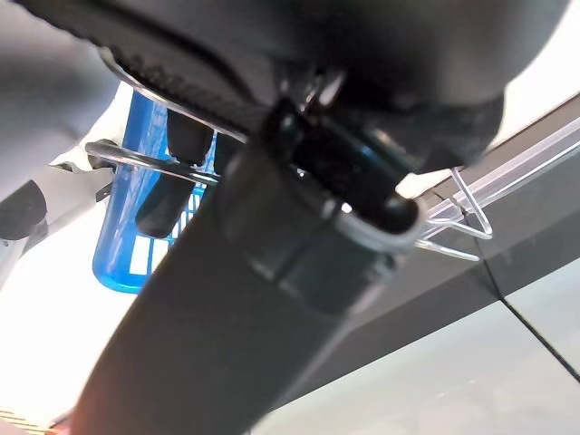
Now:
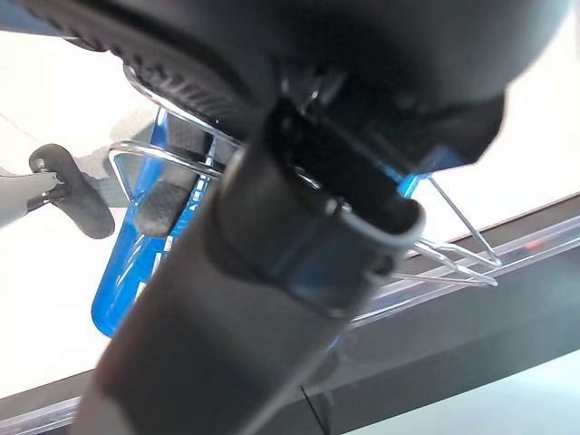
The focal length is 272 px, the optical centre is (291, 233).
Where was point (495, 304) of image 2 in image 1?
out of view
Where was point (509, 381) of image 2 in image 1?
out of view
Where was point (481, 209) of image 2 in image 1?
out of view
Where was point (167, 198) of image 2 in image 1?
moved
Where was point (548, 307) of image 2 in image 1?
out of view
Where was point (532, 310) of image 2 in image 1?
out of view
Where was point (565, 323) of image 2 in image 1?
out of view
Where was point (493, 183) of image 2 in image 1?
out of view
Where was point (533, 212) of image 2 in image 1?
out of view
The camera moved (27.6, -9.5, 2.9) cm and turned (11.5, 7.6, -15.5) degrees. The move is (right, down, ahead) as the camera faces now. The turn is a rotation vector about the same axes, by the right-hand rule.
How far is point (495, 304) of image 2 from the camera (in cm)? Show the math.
In image 1: out of view, so can't triangulate
Depth by eye ≈ 50.9 cm
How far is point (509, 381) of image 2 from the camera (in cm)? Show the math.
In image 1: out of view, so can't triangulate
Depth by eye ≈ 58.1 cm
